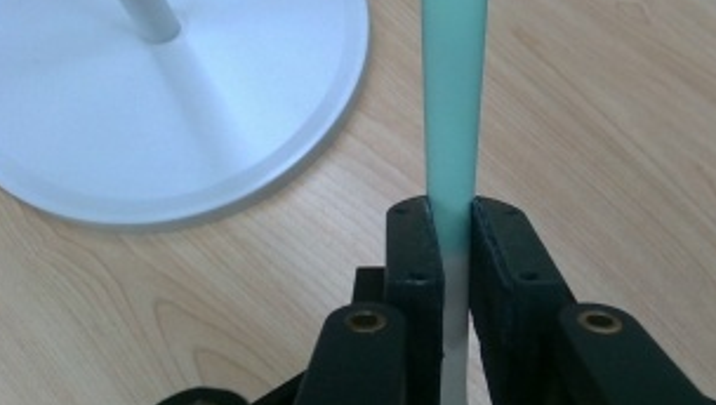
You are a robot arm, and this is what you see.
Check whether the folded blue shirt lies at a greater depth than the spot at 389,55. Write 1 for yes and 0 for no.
I can't see the folded blue shirt here.
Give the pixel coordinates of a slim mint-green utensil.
455,76
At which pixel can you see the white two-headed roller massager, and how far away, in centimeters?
I don't see the white two-headed roller massager anywhere in the frame.
